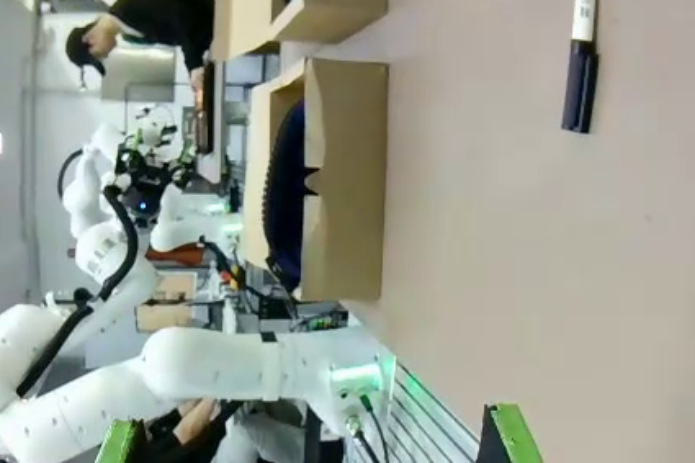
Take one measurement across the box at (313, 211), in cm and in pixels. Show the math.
Real size ≈ 23.7 cm
Edge pixels: (310, 300), (320, 60)
Size in the image = √((320 − 310)² + (300 − 60)²) = 240 px
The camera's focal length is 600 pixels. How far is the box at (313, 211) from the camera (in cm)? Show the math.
Distance = focal length × real size / size in the image = 600 × 23.7 / 240 = 59.2 cm
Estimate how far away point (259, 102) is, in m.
0.792
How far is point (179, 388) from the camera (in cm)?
89.4
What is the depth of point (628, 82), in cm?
24.5
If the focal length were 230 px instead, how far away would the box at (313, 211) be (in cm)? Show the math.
Distance = focal length × real size / size in the image = 230 × 23.7 / 240 = 22.7 cm
